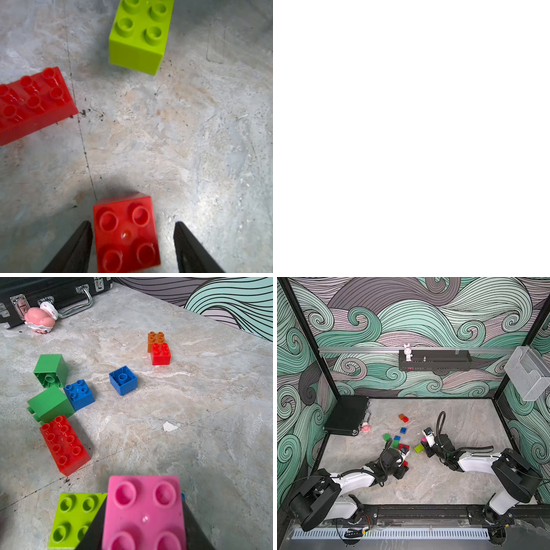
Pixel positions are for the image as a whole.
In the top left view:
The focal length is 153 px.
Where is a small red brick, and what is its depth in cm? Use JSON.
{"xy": [126, 234], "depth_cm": 7.9}
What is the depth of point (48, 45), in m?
0.142
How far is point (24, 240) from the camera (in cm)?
10.4
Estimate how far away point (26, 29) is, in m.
0.143
